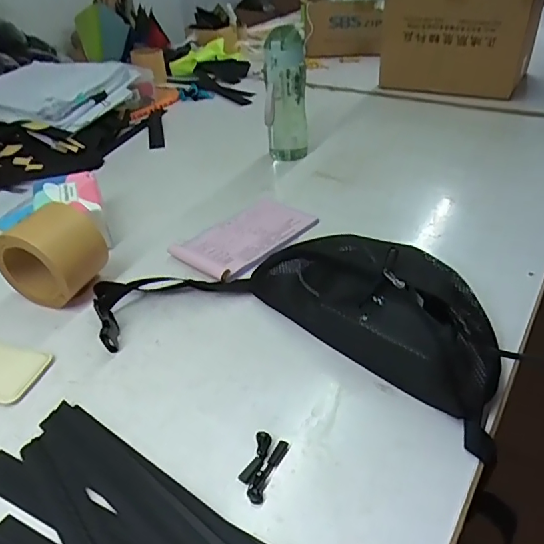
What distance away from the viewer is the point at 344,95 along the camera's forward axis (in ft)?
3.58

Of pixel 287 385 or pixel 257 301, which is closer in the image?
pixel 287 385

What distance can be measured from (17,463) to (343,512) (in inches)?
11.14

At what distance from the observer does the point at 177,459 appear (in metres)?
0.41

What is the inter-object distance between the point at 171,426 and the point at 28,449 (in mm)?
128

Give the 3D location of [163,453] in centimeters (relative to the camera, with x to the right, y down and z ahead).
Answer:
(-9.5, 15.8, 42.0)

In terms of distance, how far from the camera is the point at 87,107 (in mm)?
921

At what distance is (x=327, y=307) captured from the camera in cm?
48.3

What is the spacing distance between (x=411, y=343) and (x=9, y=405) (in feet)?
1.27

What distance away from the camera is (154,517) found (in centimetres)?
37.8

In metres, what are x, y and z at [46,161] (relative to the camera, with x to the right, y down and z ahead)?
(-0.406, -0.199, 0.867)

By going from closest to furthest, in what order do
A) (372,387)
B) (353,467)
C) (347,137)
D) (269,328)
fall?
(353,467) < (372,387) < (269,328) < (347,137)

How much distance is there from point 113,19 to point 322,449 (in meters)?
2.19

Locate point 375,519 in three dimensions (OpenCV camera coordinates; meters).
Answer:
(0.080, 0.191, 0.373)

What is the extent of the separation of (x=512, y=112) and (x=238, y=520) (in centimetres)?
96.7

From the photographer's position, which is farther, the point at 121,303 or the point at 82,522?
the point at 121,303

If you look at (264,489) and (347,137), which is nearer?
(264,489)

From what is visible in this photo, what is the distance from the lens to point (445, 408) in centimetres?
42.3

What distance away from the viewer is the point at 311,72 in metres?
1.29

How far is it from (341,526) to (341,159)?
740mm

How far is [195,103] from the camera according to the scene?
1117 millimetres

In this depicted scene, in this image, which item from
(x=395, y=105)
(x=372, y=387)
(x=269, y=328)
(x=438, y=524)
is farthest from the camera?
(x=395, y=105)

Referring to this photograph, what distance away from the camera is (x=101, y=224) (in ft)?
2.13
